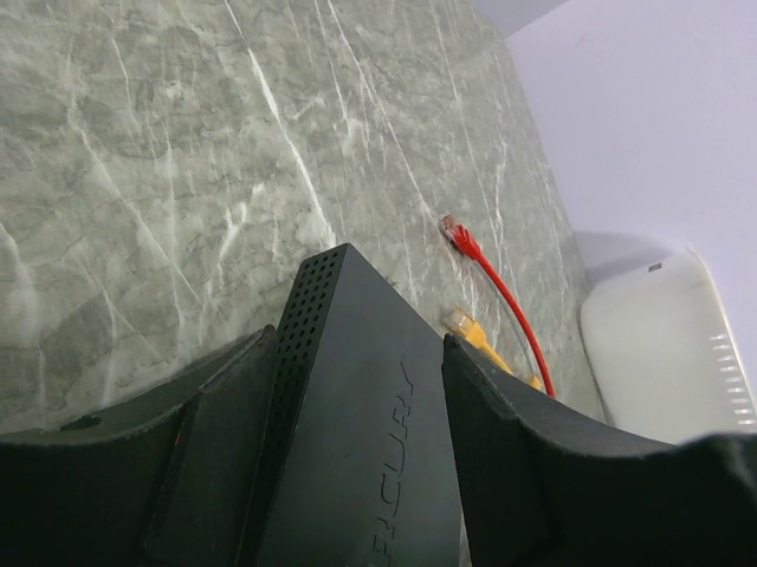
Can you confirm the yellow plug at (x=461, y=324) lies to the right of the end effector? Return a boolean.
true

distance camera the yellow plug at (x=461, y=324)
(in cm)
Looks like 27.8 centimetres.

